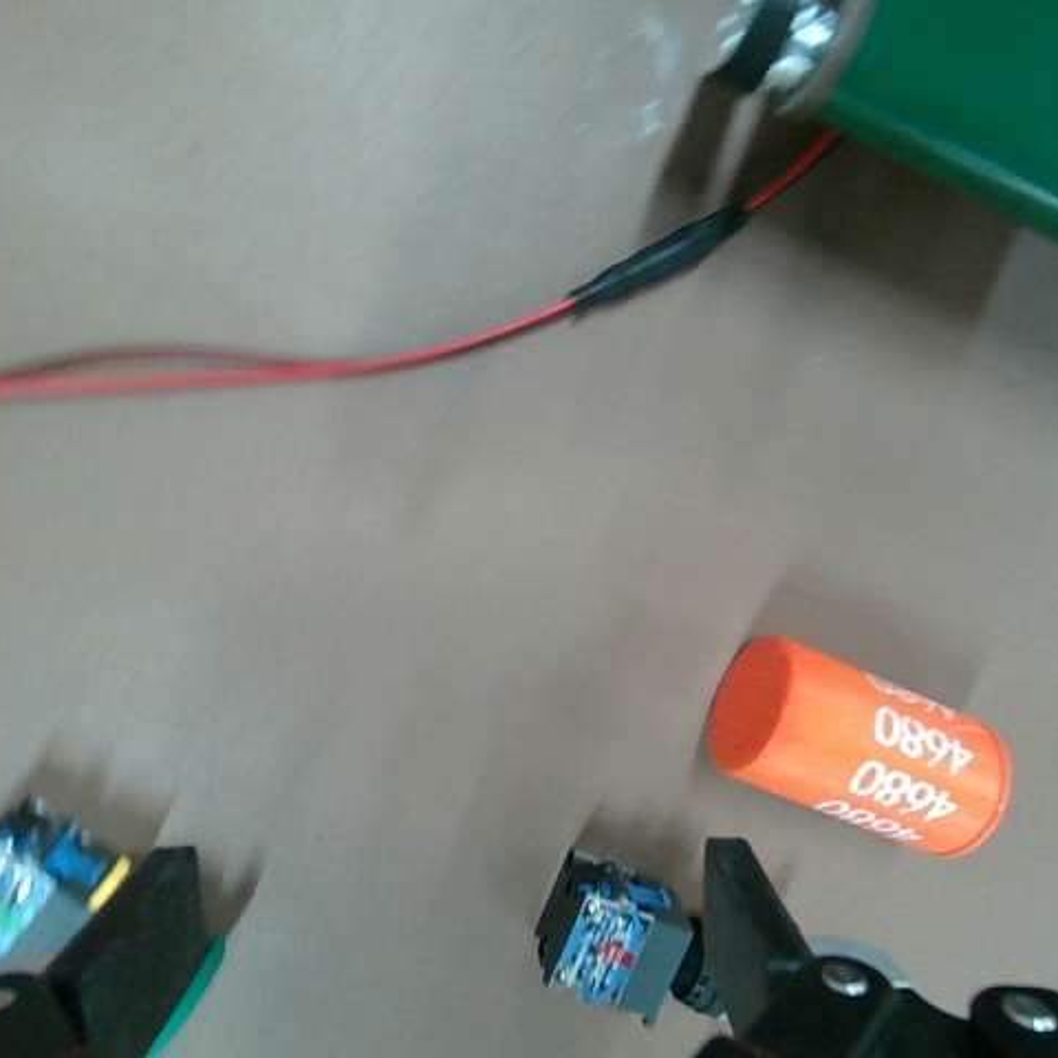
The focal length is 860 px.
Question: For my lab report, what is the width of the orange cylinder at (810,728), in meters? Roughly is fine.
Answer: 0.04 meters

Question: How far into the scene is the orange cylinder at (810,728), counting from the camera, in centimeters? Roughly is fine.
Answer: 25 centimeters

